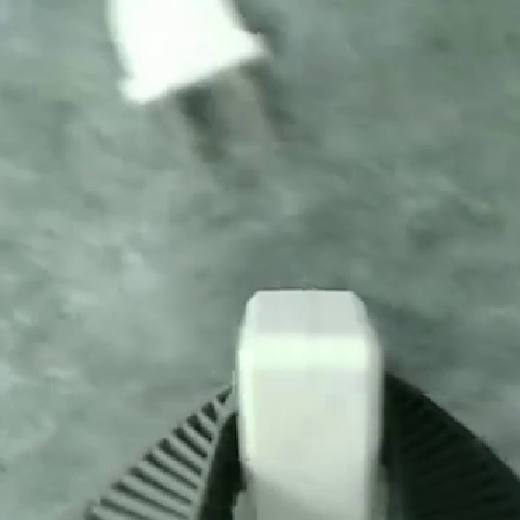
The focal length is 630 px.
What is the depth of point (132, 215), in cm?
12.2
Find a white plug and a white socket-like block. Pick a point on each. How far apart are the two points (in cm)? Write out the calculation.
White plug: at (179, 34), depth ≈ 10.5 cm
White socket-like block: at (307, 378), depth ≈ 9.9 cm
Gap across the image ≈ 6.0 cm
Depth gap = 10.5 − 9.9 = 0.6 cm
Total distance = √(gap across the image² + depth gap²) = √(6.0² + 0.6²) = 6.0 cm
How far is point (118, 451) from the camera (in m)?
0.13
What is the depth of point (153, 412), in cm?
13.1
